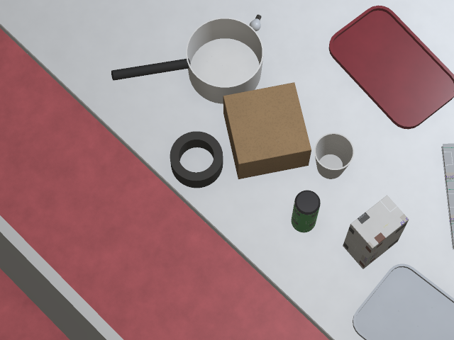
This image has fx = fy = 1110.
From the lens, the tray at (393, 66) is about 8.2 ft away.
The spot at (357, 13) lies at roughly 8.4 ft from the camera.
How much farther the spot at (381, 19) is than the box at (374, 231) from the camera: 1.1 ft.
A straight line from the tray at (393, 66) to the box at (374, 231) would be 1.6 ft long.
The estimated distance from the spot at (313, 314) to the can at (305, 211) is 0.7 ft.
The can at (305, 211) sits 7.4 ft from the camera.
